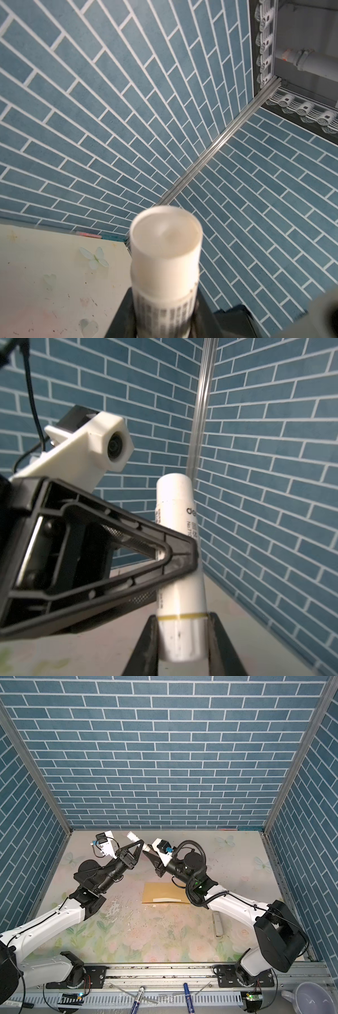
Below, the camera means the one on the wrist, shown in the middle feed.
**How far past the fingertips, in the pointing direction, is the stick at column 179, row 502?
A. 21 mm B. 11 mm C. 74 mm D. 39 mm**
D

